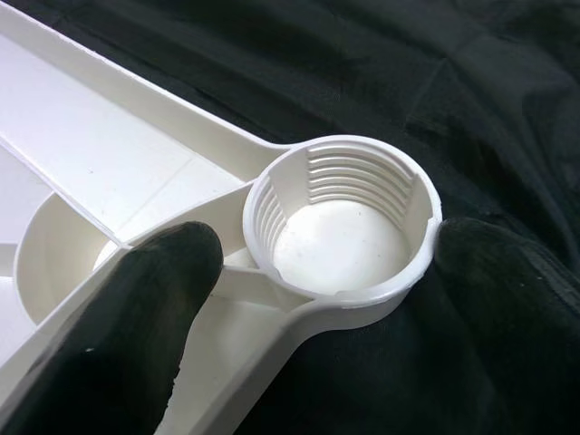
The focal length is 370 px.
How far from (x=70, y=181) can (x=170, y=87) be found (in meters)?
0.070

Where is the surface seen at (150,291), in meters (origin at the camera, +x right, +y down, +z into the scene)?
(-0.026, 0.013, 0.066)

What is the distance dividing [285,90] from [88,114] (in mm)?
95

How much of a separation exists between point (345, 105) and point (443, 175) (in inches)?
2.17

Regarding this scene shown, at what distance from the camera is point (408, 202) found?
0.118 m

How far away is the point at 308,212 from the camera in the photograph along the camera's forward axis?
135mm

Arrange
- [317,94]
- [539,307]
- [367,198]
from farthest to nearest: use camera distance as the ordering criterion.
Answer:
[317,94]
[367,198]
[539,307]

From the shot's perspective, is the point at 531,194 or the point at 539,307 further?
the point at 531,194

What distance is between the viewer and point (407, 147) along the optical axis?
0.505 feet

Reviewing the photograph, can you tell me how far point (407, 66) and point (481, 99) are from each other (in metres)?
0.038

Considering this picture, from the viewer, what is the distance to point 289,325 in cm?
8.5

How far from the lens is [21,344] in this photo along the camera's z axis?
11.1 cm

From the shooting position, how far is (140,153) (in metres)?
0.159

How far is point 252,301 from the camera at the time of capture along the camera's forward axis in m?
0.120

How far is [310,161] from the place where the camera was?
12.4 cm

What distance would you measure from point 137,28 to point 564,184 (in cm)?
23.5

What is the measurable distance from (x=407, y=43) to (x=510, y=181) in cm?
9.1

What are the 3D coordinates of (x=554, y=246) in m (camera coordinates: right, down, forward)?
(0.093, 0.010, 0.131)

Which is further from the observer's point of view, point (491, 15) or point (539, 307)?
point (491, 15)

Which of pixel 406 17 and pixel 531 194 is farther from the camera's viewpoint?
pixel 406 17

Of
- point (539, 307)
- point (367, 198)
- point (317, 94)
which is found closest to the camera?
point (539, 307)

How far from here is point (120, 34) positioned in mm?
218

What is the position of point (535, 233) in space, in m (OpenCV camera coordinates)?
(0.088, 0.006, 0.134)
